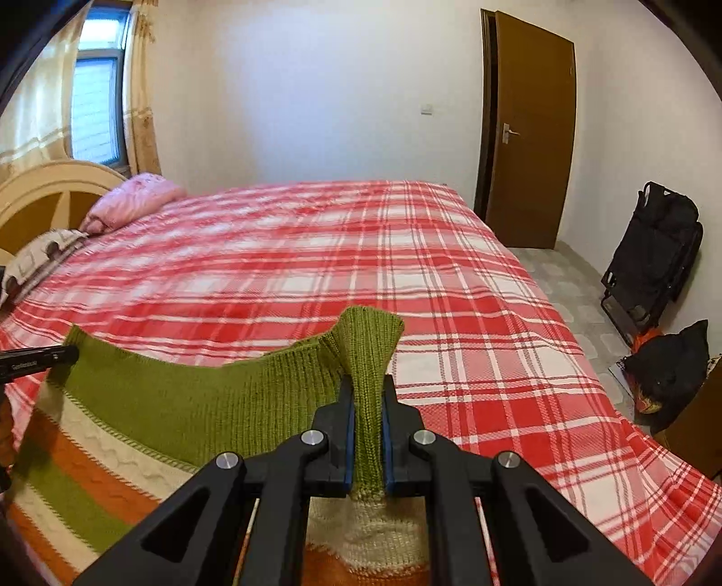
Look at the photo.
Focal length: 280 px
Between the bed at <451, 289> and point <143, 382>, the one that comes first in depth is point <143, 382>.
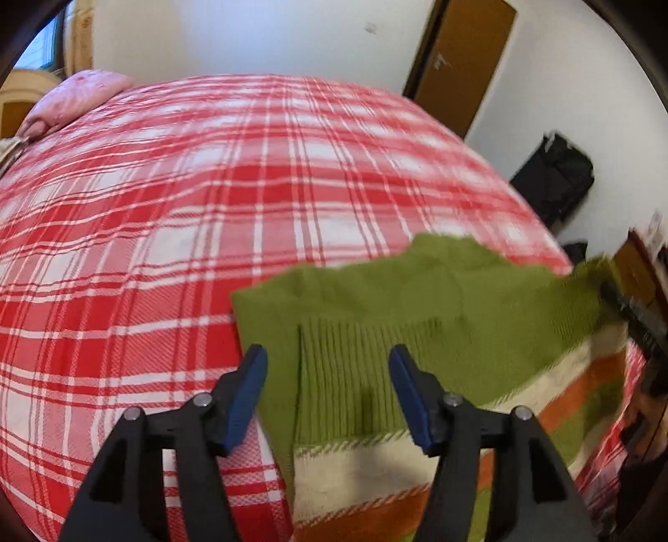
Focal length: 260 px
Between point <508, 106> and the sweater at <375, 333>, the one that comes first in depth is the sweater at <375, 333>.
